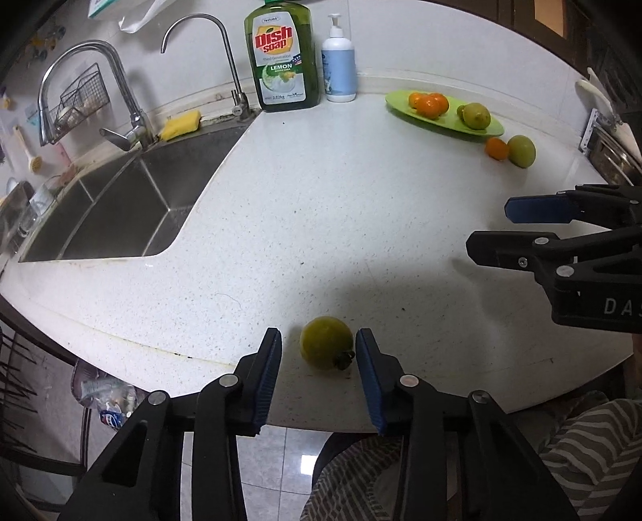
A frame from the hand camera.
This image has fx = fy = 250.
distance camera to the white speckled stone desk at (321, 209): 207 mm
proximity winner the dark stem at (343, 361) vs the surface at (195, 226): The dark stem at (343, 361)
distance from camera to the surface at (301, 127): 321 mm
viewer distance to the surface at (350, 253): 177 mm
the dark stem at (343, 361) to the surface at (503, 204) straight line: 234 mm
